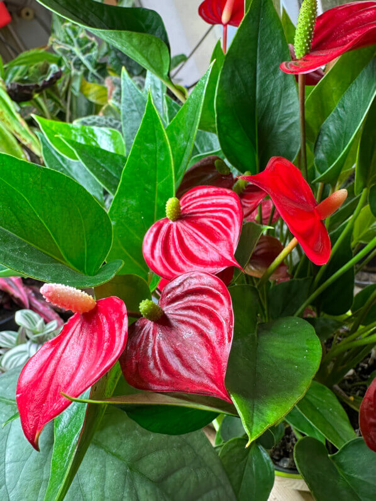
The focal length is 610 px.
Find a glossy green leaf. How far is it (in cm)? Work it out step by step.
Pixel: (142, 192)
Edge pixels: (124, 273), (149, 96)
Apparent span = √((149 − 124)² + (273 − 96)²) = 179 px
Real span ≈ 12.2 cm
Distance = focal length × real span ÷ apparent span = 610 × 12.2 ÷ 179 = 41.6 cm
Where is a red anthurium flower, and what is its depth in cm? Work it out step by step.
Pixel: (70, 357)
Edge pixels: (24, 432), (108, 298)
Apparent span = √((108 − 24)² + (432 − 298)²) = 158 px
Real span ≈ 8.7 cm
Distance = focal length × real span ÷ apparent span = 610 × 8.7 ÷ 158 = 33.6 cm
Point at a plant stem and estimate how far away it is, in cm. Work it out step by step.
Pixel: (303, 124)
Edge pixels: (300, 73), (307, 180)
Apparent span = √((307 − 300)² + (180 − 73)²) = 107 px
Real span ≈ 7.3 cm
Distance = focal length × real span ÷ apparent span = 610 × 7.3 ÷ 107 = 41.6 cm
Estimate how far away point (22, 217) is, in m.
0.36
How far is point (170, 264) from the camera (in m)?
0.38
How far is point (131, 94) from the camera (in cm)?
53.2
